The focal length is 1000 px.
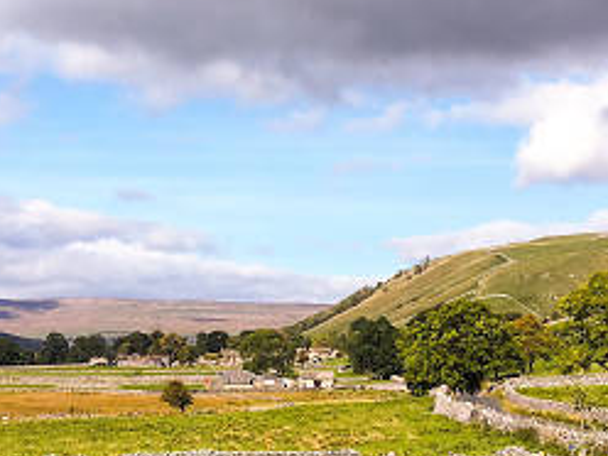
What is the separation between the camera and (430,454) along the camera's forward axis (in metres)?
60.1

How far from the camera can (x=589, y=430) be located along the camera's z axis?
64.5 m

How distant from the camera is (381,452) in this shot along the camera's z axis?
198 feet

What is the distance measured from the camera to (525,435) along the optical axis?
6636 centimetres

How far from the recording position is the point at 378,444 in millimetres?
66069

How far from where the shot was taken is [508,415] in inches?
2979

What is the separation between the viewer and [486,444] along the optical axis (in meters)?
65.2
